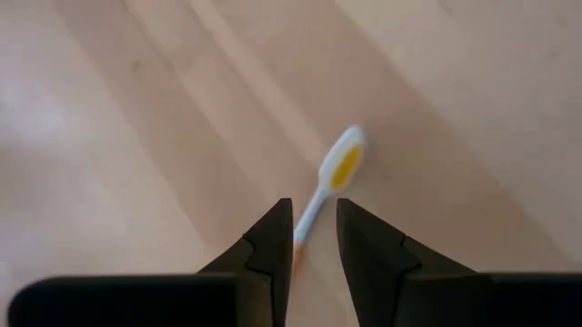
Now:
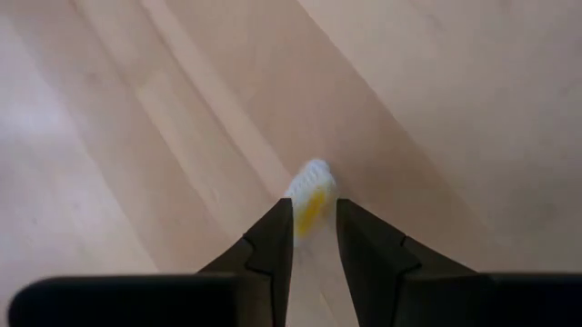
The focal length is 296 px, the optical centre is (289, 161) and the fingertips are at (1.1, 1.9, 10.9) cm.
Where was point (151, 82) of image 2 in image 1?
[195, 67]
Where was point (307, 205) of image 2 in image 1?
[343, 166]
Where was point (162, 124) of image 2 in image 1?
[206, 105]
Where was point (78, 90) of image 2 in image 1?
[124, 77]
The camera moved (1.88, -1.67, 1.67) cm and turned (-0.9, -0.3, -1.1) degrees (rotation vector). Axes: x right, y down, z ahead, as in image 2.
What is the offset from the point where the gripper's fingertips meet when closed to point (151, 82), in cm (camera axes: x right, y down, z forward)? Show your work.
Match in image 1: (195, 67)
Lens distortion: small
With the camera's turn undone = (195, 67) rotated by (0.9, 0.3, 1.1) degrees = (198, 60)
Disparity in x = 198 − 151 = 47 px
Pixels from centre = 198 − 289 = -91 px
Depth = (focal length × move right − pixels from centre × move ahead) ÷ disparity = (296 × 1.88 − (-91) × 1.67) ÷ 47 = (556.48 − (-151.97)) ÷ 47 = 708.45 ÷ 47 = 15.1 cm
Right of the camera = (x − centre x) × depth ÷ focal length = (151 − 289) × 15.1 ÷ 296 = -7.0 cm
Down from the camera = (y − centre y) × depth ÷ focal length = (82 − 161) × 15.1 ÷ 296 = -4.0 cm
From the fingertips = (right, down, depth) − fingertips = (-7.0, -4.0, 15.1) − (1.1, 1.9, 10.9) = (-8.1, -5.9, 4.2) cm
Between the fingers? no
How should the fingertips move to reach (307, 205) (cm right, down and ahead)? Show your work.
Match in image 1: (343, 166)
Lens distortion: small
With the camera's turn undone = (343, 166) rotated by (0.9, 0.3, 1.1) degrees = (345, 162)
Disparity in y = 162 − 205 = -43 px
Pixels from centre = 162 − 161 = 1 px
Depth = (focal length × move down − pixels from centre × move ahead) ÷ disparity = (296 × (-1.67) − 1 × 1.67) ÷ (-43) = (-494.32 − 1.67) ÷ (-43) = -495.99 ÷ (-43) = 11.5 cm
Right of the camera = (x − centre x) × depth ÷ focal length = (307 − 289) × 11.5 ÷ 296 = 0.7 cm
Down from the camera = (y − centre y) × depth ÷ focal length = (205 − 161) × 11.5 ÷ 296 = 1.7 cm
From the fingertips = (right, down, depth) − fingertips = (0.7, 1.7, 11.5) − (1.1, 1.9, 10.9) = (-0.4, -0.2, 0.6) cm
Between the fingers? maybe
